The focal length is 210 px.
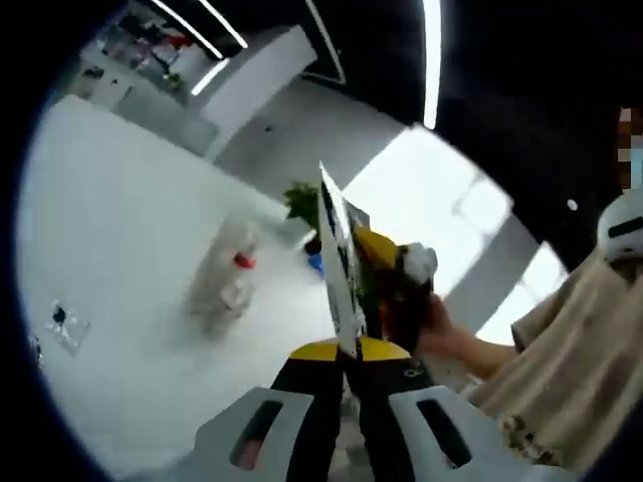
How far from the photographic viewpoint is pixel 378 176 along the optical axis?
7.942ft

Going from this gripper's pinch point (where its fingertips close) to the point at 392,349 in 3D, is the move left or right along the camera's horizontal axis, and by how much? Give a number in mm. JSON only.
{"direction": "right", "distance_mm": 26}

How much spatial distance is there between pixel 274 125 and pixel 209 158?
1092mm

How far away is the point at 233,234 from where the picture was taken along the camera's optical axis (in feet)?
0.832

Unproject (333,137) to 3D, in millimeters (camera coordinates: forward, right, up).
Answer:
(2553, -119, 1451)

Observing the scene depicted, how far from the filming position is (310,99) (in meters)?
2.656

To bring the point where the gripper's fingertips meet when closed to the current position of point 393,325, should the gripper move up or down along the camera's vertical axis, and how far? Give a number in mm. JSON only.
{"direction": "down", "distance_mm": 43}

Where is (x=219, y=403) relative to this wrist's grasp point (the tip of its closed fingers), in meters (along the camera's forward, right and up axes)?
(0.063, -0.157, -0.153)

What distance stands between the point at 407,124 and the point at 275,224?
7.567ft

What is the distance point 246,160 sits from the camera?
9.100 feet

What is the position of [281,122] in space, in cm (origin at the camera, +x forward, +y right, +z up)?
(270.2, -89.9, 186.7)

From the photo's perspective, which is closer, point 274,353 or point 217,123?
point 274,353

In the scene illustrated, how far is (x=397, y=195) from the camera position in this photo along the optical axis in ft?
7.736

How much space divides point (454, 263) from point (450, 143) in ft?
4.953

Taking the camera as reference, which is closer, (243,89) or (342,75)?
(243,89)

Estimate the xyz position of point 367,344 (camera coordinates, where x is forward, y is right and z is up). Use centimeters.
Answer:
(9.6, 1.2, -4.8)

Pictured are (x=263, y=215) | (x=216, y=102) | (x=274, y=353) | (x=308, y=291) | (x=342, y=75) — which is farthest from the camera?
(x=342, y=75)

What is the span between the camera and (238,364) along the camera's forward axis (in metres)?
0.274

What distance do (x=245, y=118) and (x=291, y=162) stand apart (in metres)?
0.911

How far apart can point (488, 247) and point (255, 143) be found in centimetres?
344.9

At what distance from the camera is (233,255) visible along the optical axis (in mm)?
282

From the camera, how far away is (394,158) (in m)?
2.388

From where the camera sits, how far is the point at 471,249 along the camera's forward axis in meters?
2.093

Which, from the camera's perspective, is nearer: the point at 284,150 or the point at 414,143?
the point at 414,143

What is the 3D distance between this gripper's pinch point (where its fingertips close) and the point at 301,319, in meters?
0.458

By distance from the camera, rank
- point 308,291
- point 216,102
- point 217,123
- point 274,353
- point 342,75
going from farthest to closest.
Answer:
1. point 342,75
2. point 217,123
3. point 216,102
4. point 308,291
5. point 274,353

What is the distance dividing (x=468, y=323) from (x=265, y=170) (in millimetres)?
3243
